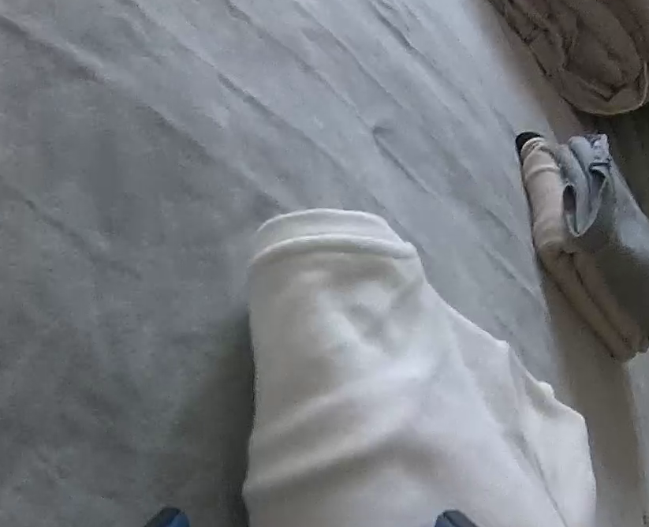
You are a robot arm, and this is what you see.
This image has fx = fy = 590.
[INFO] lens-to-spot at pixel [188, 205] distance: 189 mm.
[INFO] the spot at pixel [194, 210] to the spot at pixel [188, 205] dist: 3 mm.
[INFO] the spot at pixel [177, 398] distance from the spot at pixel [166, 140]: 90 mm.
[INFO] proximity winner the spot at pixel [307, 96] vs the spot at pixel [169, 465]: The spot at pixel [169, 465].
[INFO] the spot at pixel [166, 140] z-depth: 194 mm.
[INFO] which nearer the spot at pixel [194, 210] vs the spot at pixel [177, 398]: The spot at pixel [177, 398].
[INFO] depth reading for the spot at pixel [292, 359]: 149 mm.
